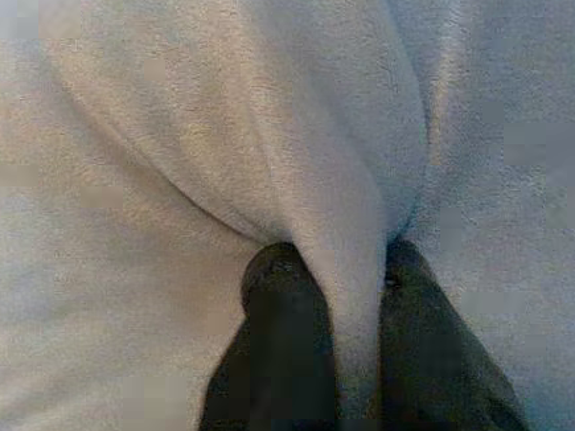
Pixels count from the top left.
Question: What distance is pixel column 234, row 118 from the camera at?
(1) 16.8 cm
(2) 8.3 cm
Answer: 2

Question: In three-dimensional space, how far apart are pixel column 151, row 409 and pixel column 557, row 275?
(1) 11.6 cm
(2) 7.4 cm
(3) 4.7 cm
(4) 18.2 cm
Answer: 2

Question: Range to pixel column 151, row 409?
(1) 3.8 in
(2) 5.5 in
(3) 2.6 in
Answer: 1

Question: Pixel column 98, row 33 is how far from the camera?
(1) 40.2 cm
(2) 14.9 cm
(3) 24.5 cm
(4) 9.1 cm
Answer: 4

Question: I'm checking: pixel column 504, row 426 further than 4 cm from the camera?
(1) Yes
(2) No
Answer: 1

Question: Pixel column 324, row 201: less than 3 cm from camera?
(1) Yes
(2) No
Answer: 2

